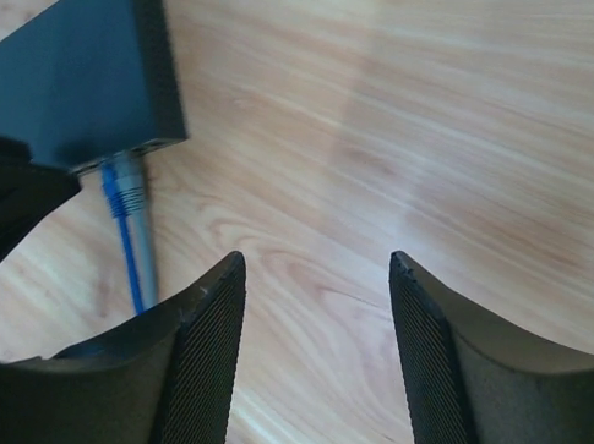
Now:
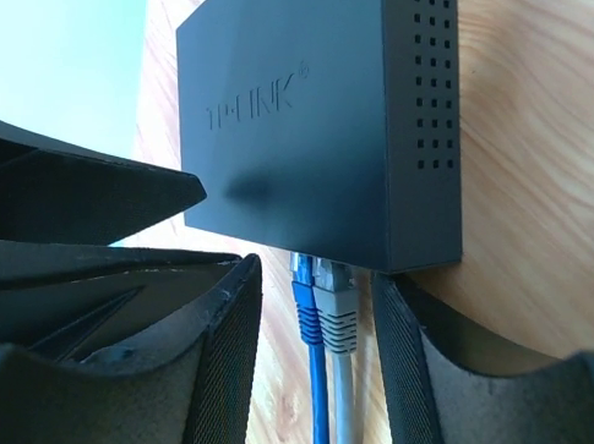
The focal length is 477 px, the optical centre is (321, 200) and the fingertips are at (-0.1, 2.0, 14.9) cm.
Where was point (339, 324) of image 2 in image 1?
[135, 193]
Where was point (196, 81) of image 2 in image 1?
[10, 84]
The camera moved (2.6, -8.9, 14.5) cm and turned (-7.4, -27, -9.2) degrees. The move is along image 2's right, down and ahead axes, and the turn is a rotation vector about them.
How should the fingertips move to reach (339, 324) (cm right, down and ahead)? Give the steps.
Match in image 1: (135, 193)
Lens distortion: small
Without the rotation = (135, 193) rotated by (7.4, 27, 9.2) degrees = (375, 122)
Disparity in y = 122 − 324 = -202 px
Pixels from centre = 122 − 200 = -78 px
Depth = (focal length × move down − pixels from centre × move ahead) ÷ disparity = (477 × (-8.9) − (-78) × 14.5) ÷ (-202) = (-4245.3 − (-1131)) ÷ (-202) = -3114.3 ÷ (-202) = 15.4 cm
Right of the camera = (x − centre x) × depth ÷ focal length = (339 − 321) × 15.4 ÷ 477 = 0.6 cm
Down from the camera = (y − centre y) × depth ÷ focal length = (324 − 200) × 15.4 ÷ 477 = 4.0 cm
From the fingertips = (right, down, depth) − fingertips = (0.6, 4.0, 15.4) − (-0.1, 2.0, 14.9) = (0.7, 2.0, 0.5) cm
Would the fingertips close on that exact spot? maybe
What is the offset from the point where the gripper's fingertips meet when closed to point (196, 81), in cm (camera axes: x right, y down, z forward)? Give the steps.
Match in image 1: (10, 84)
Lens distortion: too large to triangulate
Depth by eye ≈ 20.8 cm
Right of the camera = (x − centre x) × depth ÷ focal length = (196 − 321) × 20.8 ÷ 477 = -5.5 cm
Down from the camera = (y − centre y) × depth ÷ focal length = (81 − 200) × 20.8 ÷ 477 = -5.2 cm
From the fingertips = (right, down, depth) − fingertips = (-5.5, -5.2, 20.8) − (-0.1, 2.0, 14.9) = (-5.4, -7.2, 5.9) cm
Would the fingertips close on that exact spot? no
